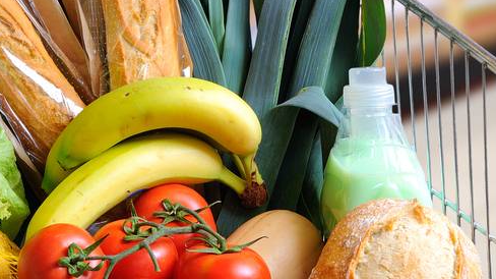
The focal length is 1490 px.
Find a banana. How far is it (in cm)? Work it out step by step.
Pixel: (130, 177)
Endpoints: (33, 216), (215, 151)
Size in pixels = √((215 − 33)² + (216 − 151)²) = 193 px
True size ≈ 17.0 cm
Depth = focal length × true size / size in pixels = 1490 × 17.0 / 193 = 131.2 cm
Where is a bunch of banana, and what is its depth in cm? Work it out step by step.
Pixel: (148, 157)
Endpoints: (43, 181), (256, 118)
Size in pixels = √((256 − 43)² + (181 − 118)²) = 222 px
True size ≈ 19.7 cm
Depth = focal length × true size / size in pixels = 1490 × 19.7 / 222 = 132.2 cm
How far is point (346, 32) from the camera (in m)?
1.490
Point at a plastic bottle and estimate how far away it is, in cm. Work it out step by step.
Pixel: (370, 151)
Endpoints: (329, 232), (376, 67)
Size in pixels = √((376 − 329)² + (232 − 67)²) = 172 px
True size ≈ 15.2 cm
Depth = focal length × true size / size in pixels = 1490 × 15.2 / 172 = 131.7 cm
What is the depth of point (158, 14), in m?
1.439
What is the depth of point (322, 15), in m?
1.460
